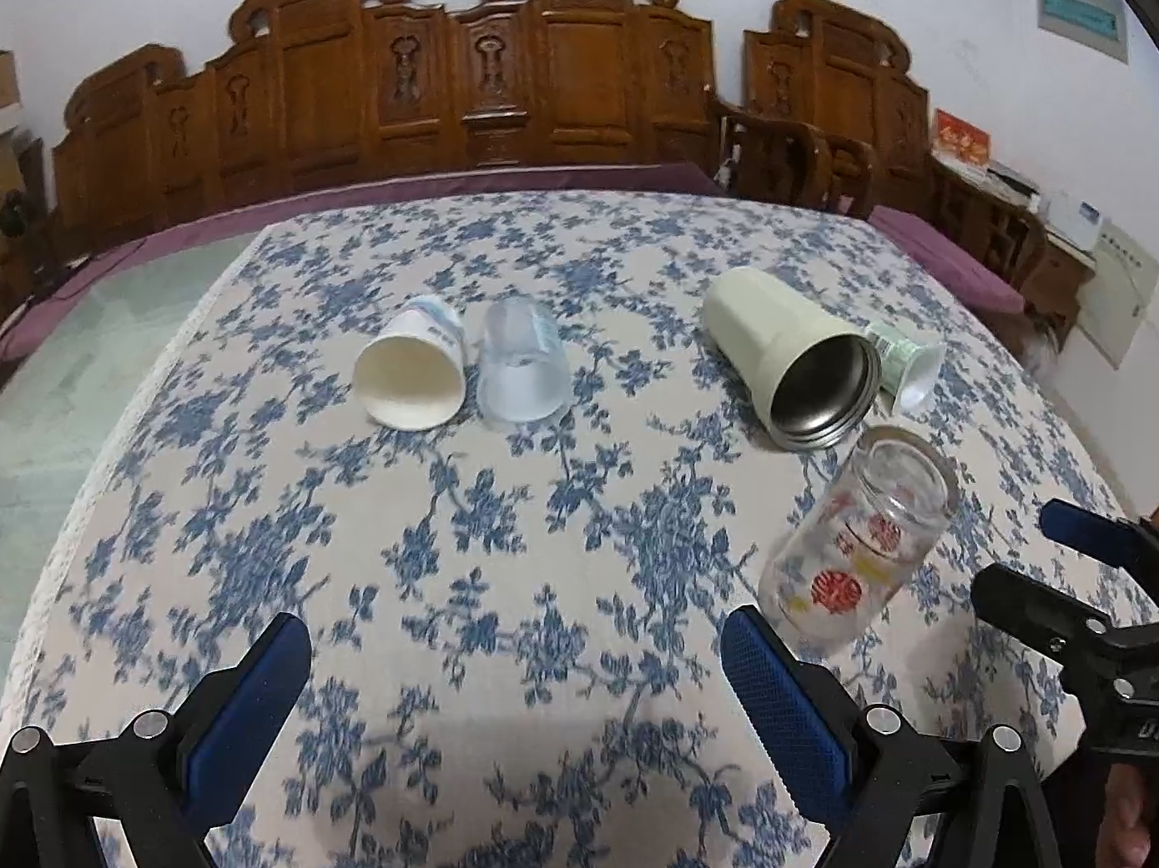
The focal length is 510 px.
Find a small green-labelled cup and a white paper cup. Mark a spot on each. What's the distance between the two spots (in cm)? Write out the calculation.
Small green-labelled cup: at (911, 363), depth ~ 30.0 cm
White paper cup: at (412, 379), depth ~ 31.2 cm
Offset across the image ~ 36.7 cm
Depth offset = 31.2 - 30.0 = 1.2 cm
Total distance = sqrt(offset across the image**2 + depth offset**2) = sqrt(36.7**2 + 1.2**2) = 36.7 cm
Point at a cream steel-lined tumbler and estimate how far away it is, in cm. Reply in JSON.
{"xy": [790, 358], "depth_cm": 25.7}
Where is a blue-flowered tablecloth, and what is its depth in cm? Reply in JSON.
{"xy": [519, 554], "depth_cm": 26.4}
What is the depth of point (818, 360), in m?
0.308
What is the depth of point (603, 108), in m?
1.080
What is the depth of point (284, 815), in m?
0.170
